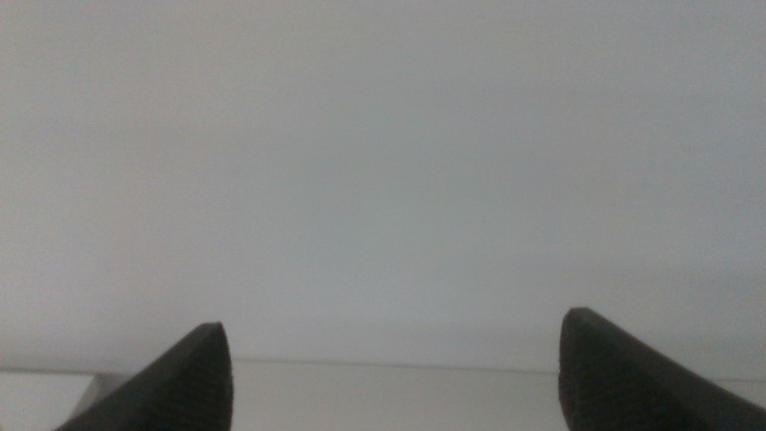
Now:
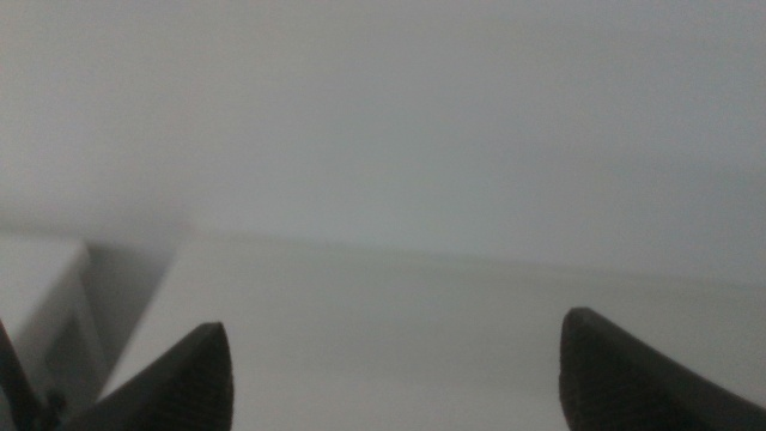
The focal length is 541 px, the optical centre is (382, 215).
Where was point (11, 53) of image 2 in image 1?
[24, 211]
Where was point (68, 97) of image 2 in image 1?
[78, 247]
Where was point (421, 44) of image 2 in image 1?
[400, 181]
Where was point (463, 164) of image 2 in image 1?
[448, 281]
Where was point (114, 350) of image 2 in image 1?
out of view
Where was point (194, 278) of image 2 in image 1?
hidden
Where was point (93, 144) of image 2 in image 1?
[101, 286]
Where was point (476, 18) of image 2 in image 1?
[447, 157]
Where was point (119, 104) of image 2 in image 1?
[125, 250]
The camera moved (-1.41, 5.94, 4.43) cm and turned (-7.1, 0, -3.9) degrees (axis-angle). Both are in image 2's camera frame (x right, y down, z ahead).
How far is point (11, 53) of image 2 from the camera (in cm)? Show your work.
Match in image 1: (24, 211)
Lens distortion: small
With the camera's turn undone = (24, 211) rotated by (7.1, 0, 3.9) degrees = (23, 119)
Parallax in y = 119 - 53 = 66 px
Pixels from centre = 119 - 215 = -96 px
Depth = (focal length × move down - pixels from centre × move ahead) / parallax = (541 × 5.94 - (-96) × 4.43) / 66 = (3213.54 - (-425.28)) / 66 = 3638.82 / 66 = 55.1 cm
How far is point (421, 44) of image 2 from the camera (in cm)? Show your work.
Match in image 1: (400, 181)
Lens distortion: small
With the camera's turn undone = (400, 181) rotated by (7.1, 0, 3.9) degrees = (405, 114)
Parallax in y = 114 - 44 = 70 px
Pixels from centre = 114 - 215 = -101 px
Depth = (focal length × move down - pixels from centre × move ahead) / parallax = (541 × 5.94 - (-101) × 4.43) / 70 = (3213.54 - (-447.43)) / 70 = 3660.97 / 70 = 52.3 cm
